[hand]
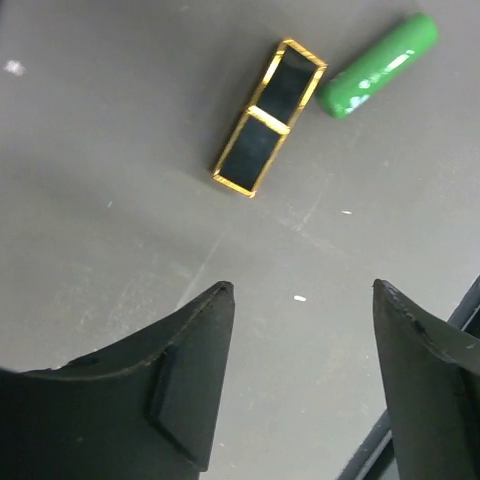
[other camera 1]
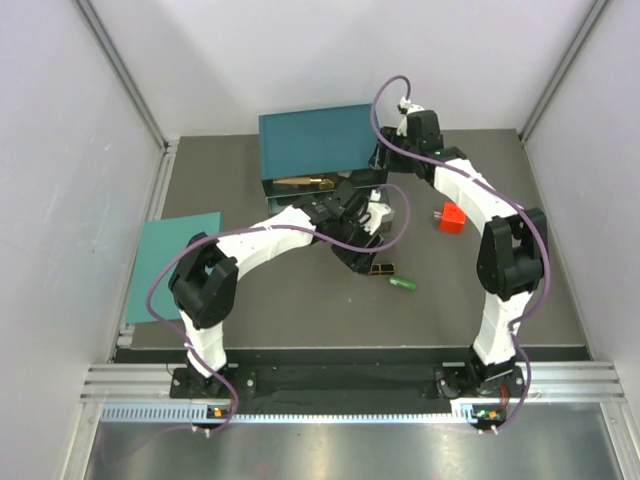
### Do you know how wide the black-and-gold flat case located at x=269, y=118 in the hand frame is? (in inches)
0.9 in

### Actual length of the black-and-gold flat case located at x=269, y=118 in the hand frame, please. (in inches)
3.0 in

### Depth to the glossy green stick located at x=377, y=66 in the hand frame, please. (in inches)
7.9 in

